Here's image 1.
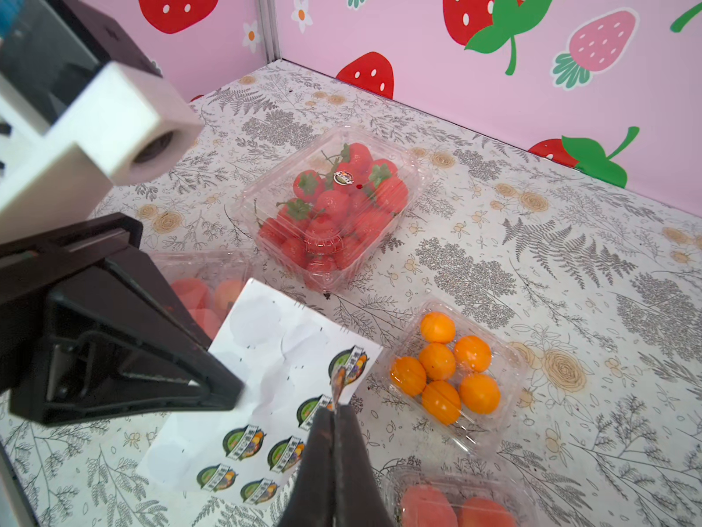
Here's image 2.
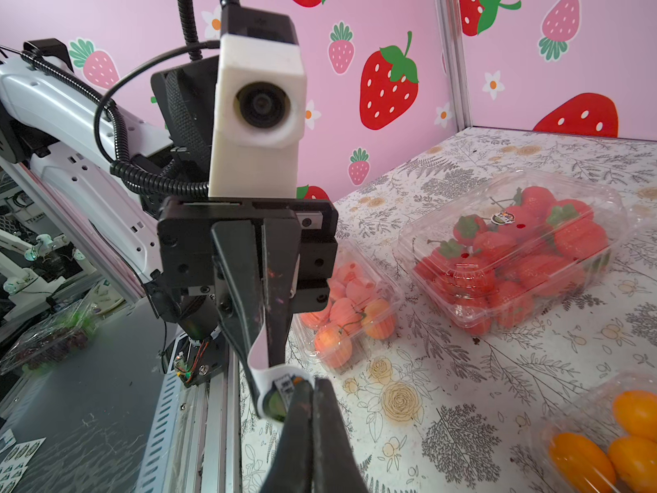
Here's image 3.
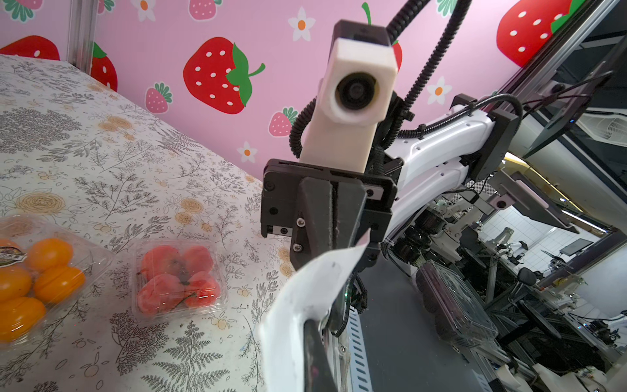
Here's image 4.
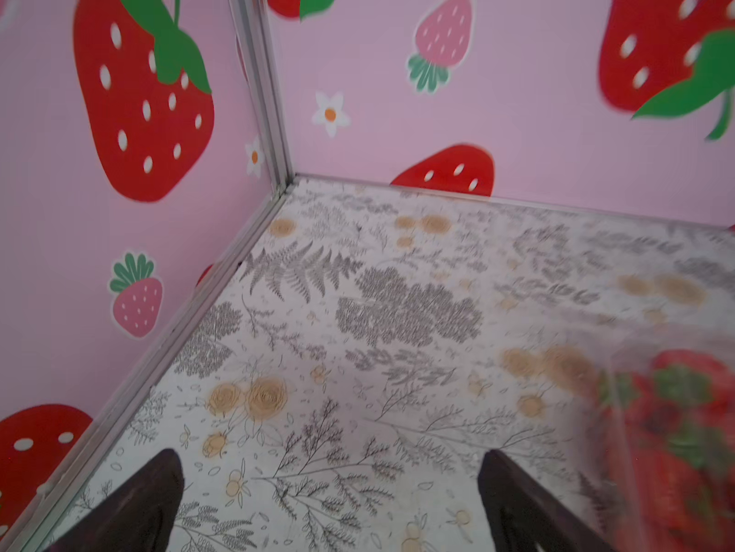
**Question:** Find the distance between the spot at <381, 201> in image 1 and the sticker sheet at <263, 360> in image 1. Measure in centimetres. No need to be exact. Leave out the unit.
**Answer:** 25

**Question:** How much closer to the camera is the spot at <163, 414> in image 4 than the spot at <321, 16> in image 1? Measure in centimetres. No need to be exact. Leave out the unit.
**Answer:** 37

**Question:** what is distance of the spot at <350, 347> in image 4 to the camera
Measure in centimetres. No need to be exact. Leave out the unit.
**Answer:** 31

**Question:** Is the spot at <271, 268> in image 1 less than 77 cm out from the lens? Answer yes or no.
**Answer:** Yes

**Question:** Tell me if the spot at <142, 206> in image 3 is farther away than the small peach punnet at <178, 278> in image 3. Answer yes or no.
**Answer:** Yes

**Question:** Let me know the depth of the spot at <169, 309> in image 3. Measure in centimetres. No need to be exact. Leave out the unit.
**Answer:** 22

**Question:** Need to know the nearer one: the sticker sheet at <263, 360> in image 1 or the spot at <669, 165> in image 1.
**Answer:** sticker sheet at <263, 360> in image 1

